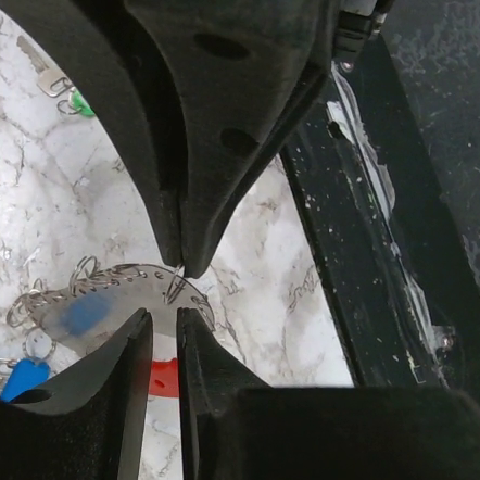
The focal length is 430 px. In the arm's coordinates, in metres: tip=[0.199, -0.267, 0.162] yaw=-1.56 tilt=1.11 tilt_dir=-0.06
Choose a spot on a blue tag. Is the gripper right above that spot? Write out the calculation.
Blue tag: pixel (30, 374)
Where the gripper would land: (141, 341)
Error right in the picture ≈ -0.070 m
Error up in the picture ≈ -0.021 m
Picture right, in the arm's axes = (cos(yaw), sin(yaw)) = (cos(-1.56), sin(-1.56)) = (0.011, -1.000)
Picture up, in the arm's axes = (-sin(yaw), cos(yaw)) = (1.000, 0.011)
Move = error right · picture right + error up · picture up = -0.070 · (0.011, -1.000) + (-0.021) · (1.000, 0.011) = (-0.022, 0.070) m
Goal = tip + move = (0.199, -0.267) + (-0.022, 0.070) = (0.177, -0.197) m
Length of the move = √((-0.022)² + 0.070²) = 0.073 m
Lined up (within 0.02 m)? 0.073 ≥ 0.02, so no
